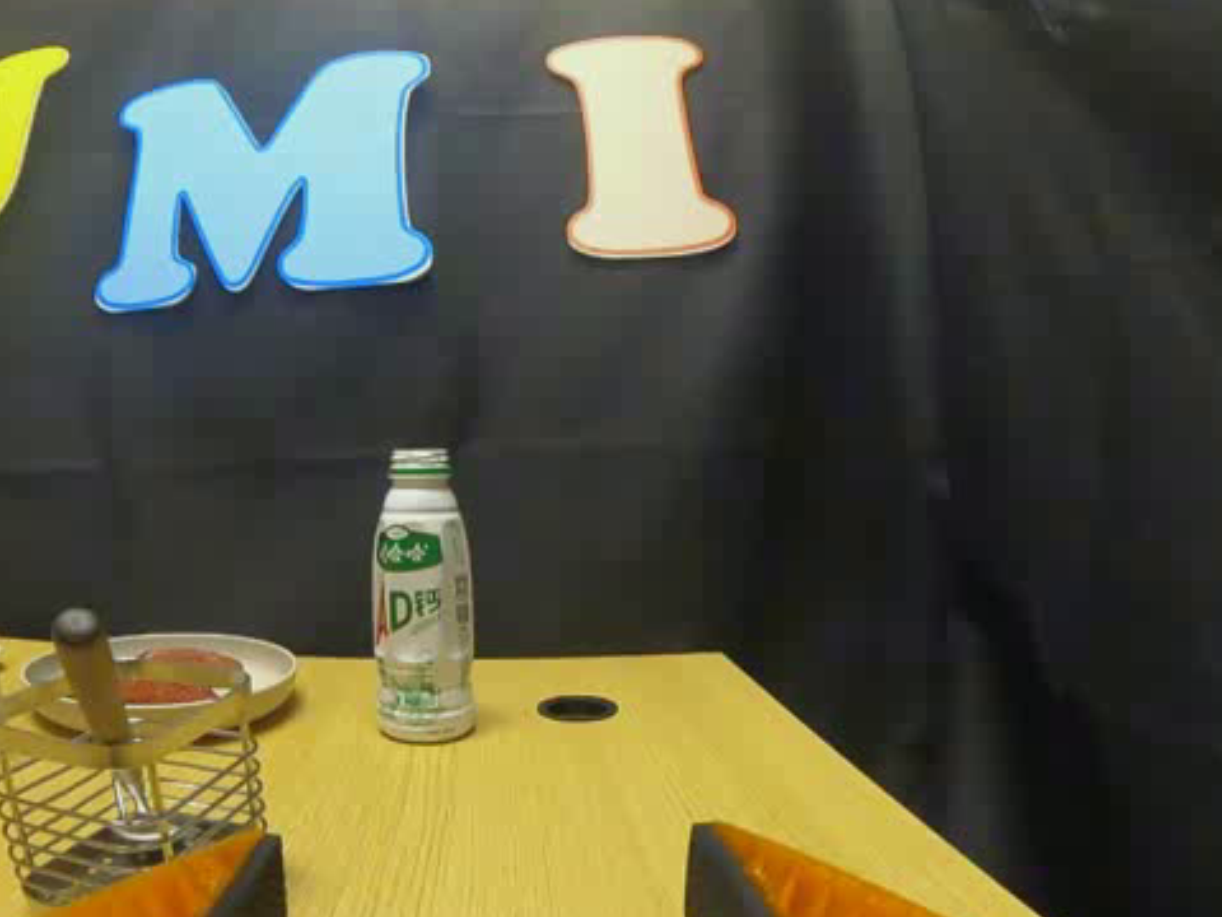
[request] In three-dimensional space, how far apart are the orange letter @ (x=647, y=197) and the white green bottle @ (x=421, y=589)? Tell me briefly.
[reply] 49.8 cm or so.
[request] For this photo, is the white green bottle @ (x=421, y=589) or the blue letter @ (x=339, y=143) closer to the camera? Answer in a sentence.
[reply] The white green bottle is nearer.
